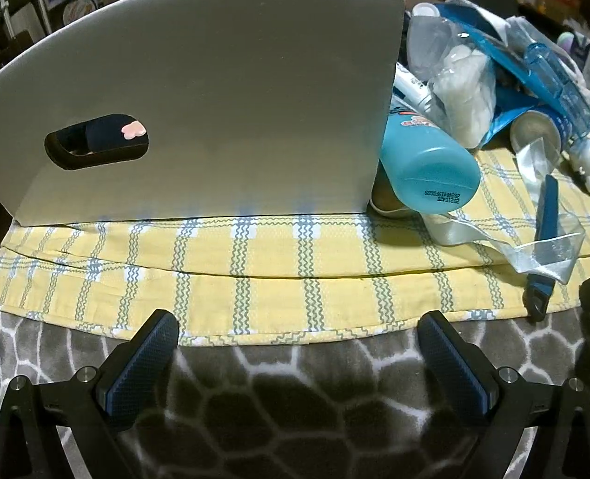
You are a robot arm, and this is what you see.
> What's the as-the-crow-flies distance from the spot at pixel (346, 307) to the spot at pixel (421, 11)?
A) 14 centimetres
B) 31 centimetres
B) 31 centimetres
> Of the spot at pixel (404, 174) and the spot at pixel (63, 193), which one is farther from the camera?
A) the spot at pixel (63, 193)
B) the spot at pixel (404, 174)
A) the spot at pixel (63, 193)
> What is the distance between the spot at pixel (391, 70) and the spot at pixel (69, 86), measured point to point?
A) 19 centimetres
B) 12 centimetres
B) 12 centimetres
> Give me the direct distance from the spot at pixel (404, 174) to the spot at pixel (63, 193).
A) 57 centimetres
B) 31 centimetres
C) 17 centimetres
C) 17 centimetres
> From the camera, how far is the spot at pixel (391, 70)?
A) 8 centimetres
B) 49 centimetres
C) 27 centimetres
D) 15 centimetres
A) 8 centimetres
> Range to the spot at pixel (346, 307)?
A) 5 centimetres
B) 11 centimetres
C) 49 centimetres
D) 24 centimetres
B) 11 centimetres
